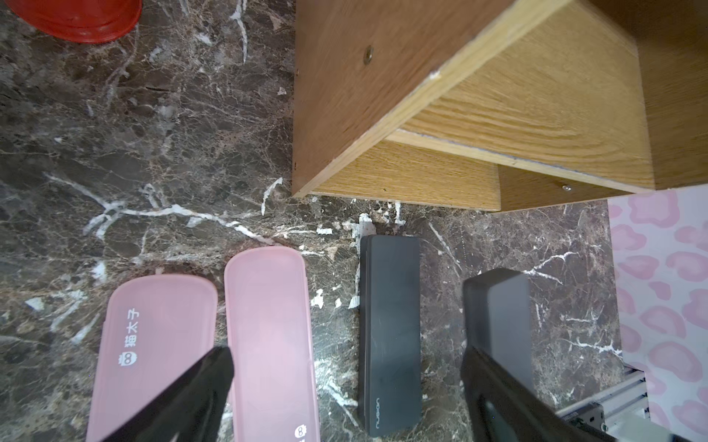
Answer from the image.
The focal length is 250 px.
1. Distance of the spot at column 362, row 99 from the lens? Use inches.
Its depth is about 4.8 inches.
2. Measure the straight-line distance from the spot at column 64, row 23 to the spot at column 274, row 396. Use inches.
Looks like 12.9 inches.
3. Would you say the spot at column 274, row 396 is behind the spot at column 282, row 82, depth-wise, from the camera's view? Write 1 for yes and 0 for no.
0
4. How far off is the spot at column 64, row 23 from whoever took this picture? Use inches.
It's 7.4 inches away.
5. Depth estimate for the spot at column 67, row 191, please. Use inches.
It's 7.6 inches away.
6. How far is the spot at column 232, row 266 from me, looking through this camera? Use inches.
I'd estimate 8.7 inches.
